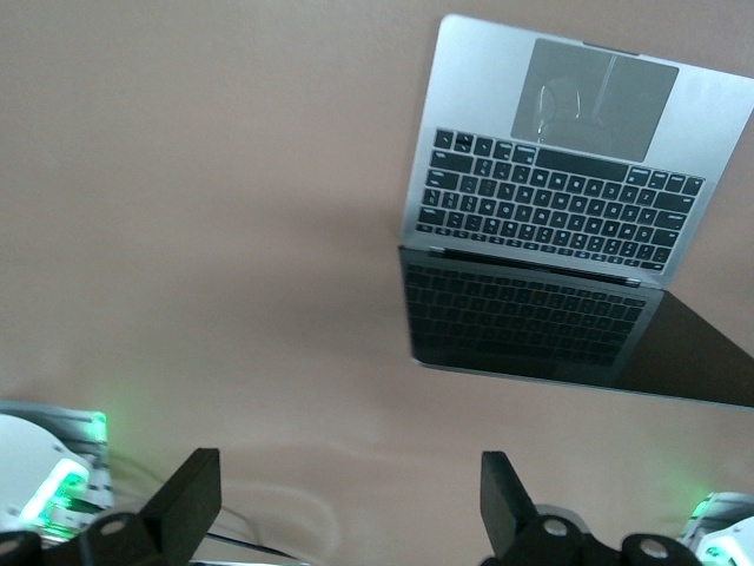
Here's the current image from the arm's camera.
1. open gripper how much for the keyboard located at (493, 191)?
9.9 cm
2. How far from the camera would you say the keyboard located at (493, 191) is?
44.7 cm
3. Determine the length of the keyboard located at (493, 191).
27.2 cm
